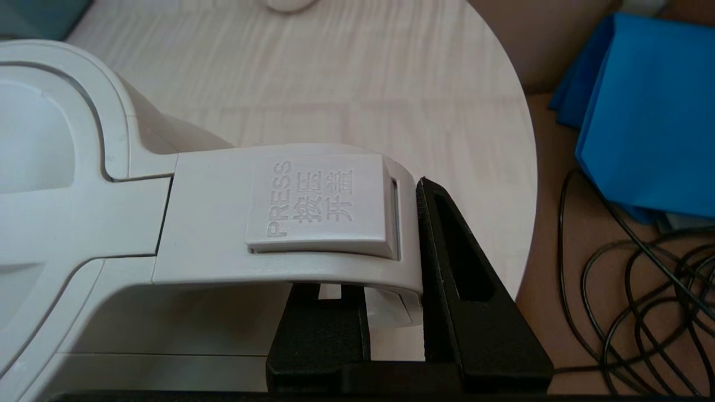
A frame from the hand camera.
farther from viewpoint the point at (489, 78) vs the blue cloth at (647, 112): the blue cloth at (647, 112)
the point at (563, 48) range from camera: 0.605 m
the point at (509, 20) range from camera: 0.561 m
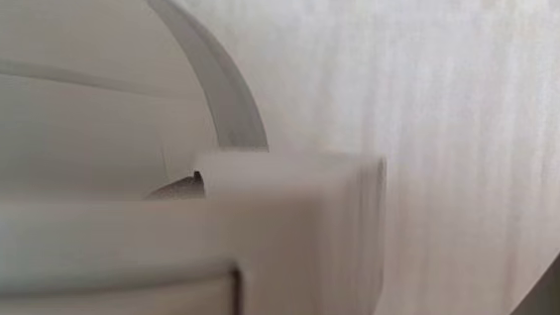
the point at (422, 210) range from camera: 0.206 m
the point at (396, 136) range from camera: 0.207 m
